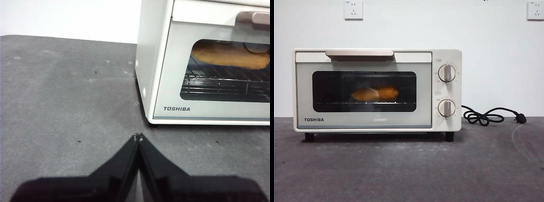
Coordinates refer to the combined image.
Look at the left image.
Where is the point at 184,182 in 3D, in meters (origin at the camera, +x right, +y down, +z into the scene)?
(0.013, 0.023, 0.054)

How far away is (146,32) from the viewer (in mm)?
315

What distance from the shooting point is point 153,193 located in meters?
0.077

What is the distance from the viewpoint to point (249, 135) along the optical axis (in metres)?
0.330

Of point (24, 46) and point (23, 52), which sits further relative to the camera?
point (24, 46)

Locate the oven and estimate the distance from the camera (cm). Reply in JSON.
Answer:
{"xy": [166, 76], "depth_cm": 25.1}

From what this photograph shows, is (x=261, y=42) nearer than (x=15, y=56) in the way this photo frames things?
Yes

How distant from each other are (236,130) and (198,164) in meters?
0.120

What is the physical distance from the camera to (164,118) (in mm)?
289

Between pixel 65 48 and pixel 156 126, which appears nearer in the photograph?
pixel 156 126

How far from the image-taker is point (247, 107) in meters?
0.293

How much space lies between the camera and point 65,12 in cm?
63.8

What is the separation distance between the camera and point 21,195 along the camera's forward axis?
52 mm

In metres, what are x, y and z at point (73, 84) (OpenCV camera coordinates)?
(-0.139, -0.036, 0.413)

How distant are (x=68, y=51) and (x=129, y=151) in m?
0.549

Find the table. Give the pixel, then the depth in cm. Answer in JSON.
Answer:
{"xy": [64, 97], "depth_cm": 37.0}

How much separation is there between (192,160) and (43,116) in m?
0.243

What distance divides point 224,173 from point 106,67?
1.221 feet

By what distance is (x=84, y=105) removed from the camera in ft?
1.157
